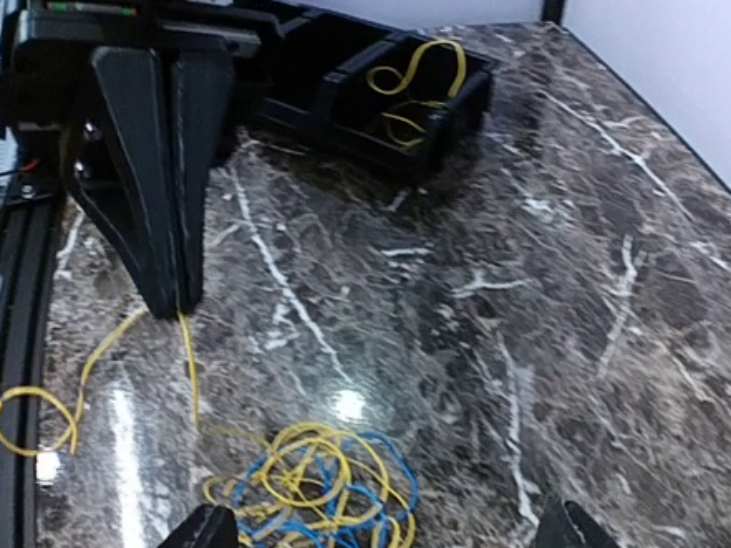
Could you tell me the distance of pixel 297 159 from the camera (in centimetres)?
57.2

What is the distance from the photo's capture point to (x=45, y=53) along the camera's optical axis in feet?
0.470

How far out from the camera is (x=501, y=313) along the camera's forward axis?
445 millimetres

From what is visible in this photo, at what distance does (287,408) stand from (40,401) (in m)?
0.197

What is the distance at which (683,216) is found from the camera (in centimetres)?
52.0

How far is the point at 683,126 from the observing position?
63.3cm

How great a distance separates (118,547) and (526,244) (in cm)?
40.8

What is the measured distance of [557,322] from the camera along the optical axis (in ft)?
1.439

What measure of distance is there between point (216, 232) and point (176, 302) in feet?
1.170

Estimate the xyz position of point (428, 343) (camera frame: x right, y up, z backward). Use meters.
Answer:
(0.048, -0.053, -0.428)

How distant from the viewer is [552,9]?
840 mm

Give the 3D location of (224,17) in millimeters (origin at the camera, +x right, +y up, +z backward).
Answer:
(-51, 91, -184)

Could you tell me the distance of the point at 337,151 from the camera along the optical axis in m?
0.553

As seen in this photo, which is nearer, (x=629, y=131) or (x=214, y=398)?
(x=214, y=398)

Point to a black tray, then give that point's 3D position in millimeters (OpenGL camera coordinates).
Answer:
(352, 129), at (-13, 137, -529)

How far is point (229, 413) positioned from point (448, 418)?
0.505 feet

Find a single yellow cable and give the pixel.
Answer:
[188,353]

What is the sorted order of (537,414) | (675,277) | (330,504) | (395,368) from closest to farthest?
1. (330,504)
2. (537,414)
3. (395,368)
4. (675,277)

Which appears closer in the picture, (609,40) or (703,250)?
(703,250)
